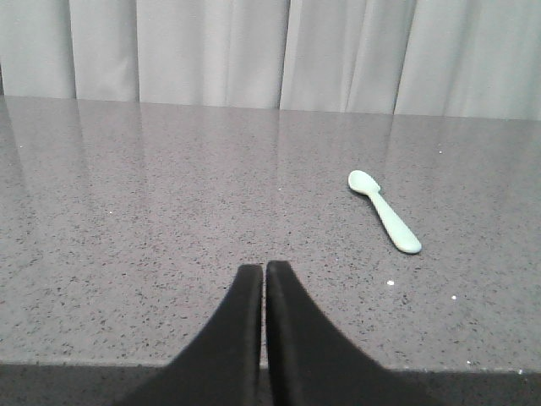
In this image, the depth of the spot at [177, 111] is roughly 0.761 m.
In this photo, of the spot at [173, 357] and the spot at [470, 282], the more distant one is the spot at [470, 282].
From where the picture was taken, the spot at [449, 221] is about 0.414 m away.
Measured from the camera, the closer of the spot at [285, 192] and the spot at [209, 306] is the spot at [209, 306].
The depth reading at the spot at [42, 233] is 0.355 m.
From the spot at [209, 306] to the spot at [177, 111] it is 0.541 m.
